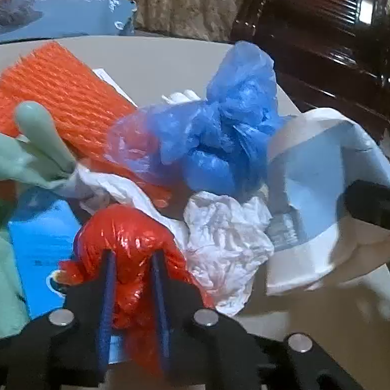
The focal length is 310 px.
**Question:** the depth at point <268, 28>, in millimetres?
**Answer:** 1197

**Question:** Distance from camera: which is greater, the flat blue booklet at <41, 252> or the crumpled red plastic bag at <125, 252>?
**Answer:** flat blue booklet

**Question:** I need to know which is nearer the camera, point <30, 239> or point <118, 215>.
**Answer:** point <118, 215>

